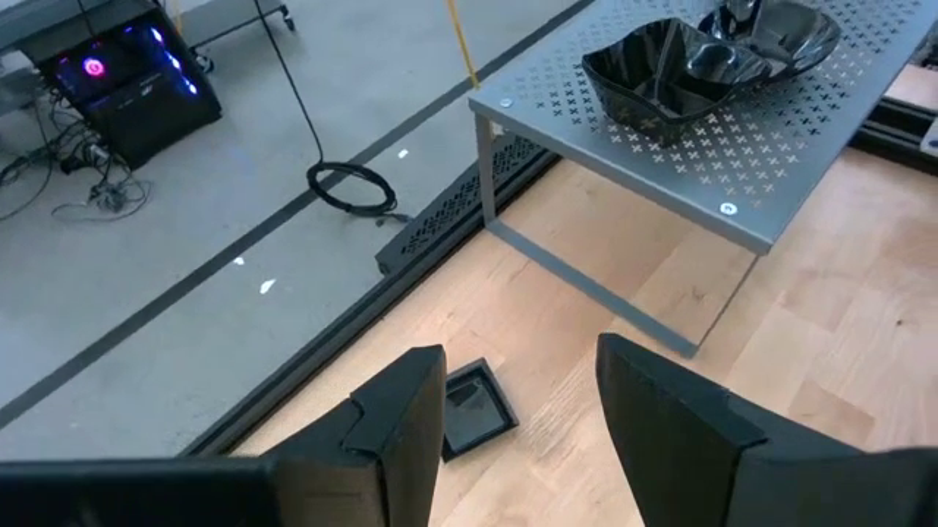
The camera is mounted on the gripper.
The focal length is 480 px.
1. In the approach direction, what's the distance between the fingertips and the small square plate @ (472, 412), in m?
roughly 0.211 metres
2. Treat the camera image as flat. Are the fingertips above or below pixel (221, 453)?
above
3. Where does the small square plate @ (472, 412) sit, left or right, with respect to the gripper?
left
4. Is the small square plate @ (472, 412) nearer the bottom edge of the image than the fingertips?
yes
